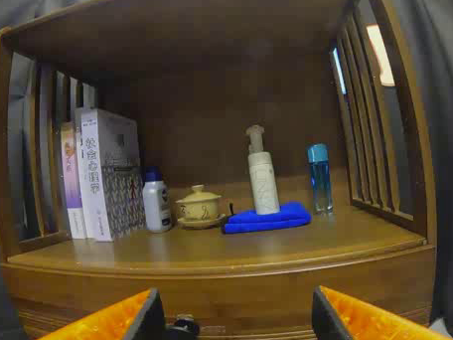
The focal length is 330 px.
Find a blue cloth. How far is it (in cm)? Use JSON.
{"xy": [289, 218], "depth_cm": 49.8}
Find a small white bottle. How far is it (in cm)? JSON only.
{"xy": [152, 190], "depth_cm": 56.3}
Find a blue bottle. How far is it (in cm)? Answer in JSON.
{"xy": [320, 170], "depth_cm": 56.7}
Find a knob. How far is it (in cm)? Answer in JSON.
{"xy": [183, 329], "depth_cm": 27.2}
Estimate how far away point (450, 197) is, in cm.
103.3
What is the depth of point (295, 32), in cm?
53.4
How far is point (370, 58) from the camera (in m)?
0.406
